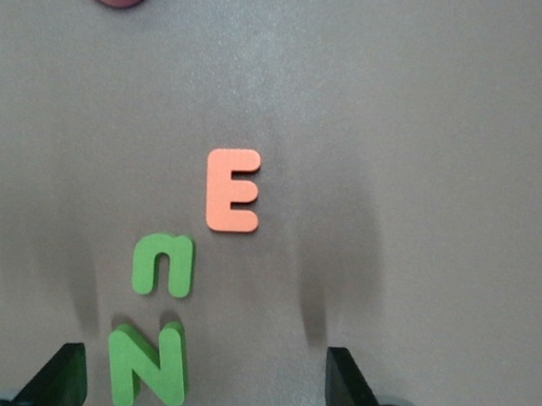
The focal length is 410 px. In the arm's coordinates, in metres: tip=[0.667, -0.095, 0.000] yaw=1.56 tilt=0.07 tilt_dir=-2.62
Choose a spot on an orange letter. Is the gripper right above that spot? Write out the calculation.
Orange letter: pixel (225, 191)
Going straight down, the gripper lands at: (208, 361)
Error right in the picture ≈ 0.009 m
Error up in the picture ≈ 0.070 m
Picture right, in the arm's axes = (cos(yaw), sin(yaw)) = (cos(1.56), sin(1.56)) = (0.011, 1.000)
Picture up, in the arm's axes = (-sin(yaw), cos(yaw)) = (-1.000, 0.011)
Move = error right × picture right + error up × picture up = 0.009 × (0.011, 1.000) + 0.070 × (-1.000, 0.011) = (-0.070, 0.010) m
Target = tip + move = (0.667, -0.095) + (-0.070, 0.010) = (0.597, -0.085) m
Distance to move = √((-0.070)² + 0.010²) = 0.071 m
Lined up (within 0.02 m)? 0.071 ≥ 0.02, so no
